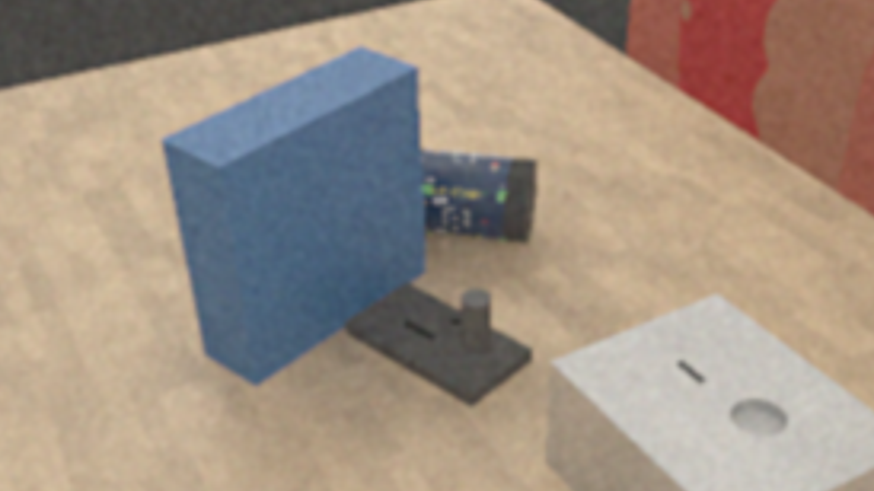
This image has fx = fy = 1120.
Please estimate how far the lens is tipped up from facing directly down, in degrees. 56 degrees
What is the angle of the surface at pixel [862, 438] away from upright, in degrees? 90 degrees
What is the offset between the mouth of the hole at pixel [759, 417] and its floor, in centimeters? 0.7 cm
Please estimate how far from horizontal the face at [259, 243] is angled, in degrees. 90 degrees
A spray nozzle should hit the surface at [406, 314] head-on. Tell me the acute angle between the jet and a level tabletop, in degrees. 88 degrees
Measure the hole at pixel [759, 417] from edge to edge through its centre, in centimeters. 2.7 cm
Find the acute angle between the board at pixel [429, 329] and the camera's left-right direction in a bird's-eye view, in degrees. 43 degrees
